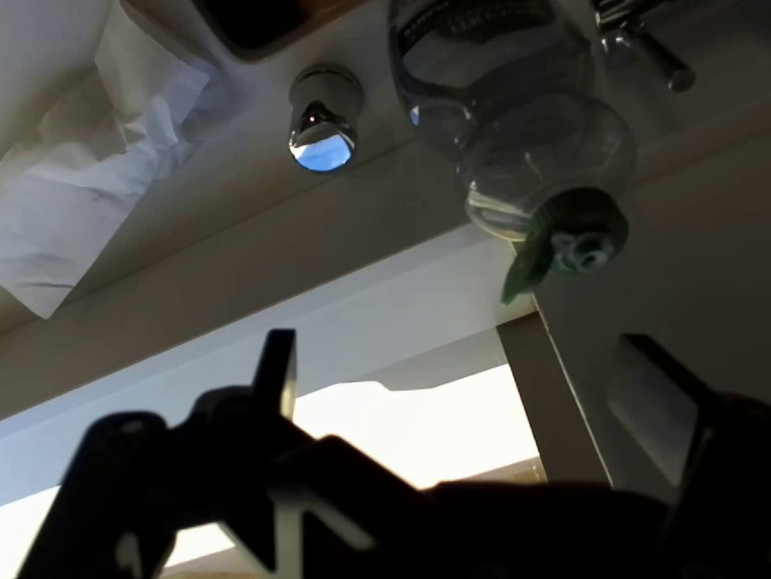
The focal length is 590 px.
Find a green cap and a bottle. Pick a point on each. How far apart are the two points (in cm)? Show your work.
Green cap: pixel (575, 238), depth ≈ 18.5 cm
Bottle: pixel (493, 61), depth ≈ 23.6 cm
Gap in the image plane ≈ 7.6 cm
Depth gap = 23.6 - 18.5 = 5.1 cm
Total distance = √(gap in the image plane² + depth gap²) = √(7.6² + 5.1²) = 9.2 cm
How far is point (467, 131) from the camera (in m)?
0.227
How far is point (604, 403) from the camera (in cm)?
26.3
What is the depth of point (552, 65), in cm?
23.0
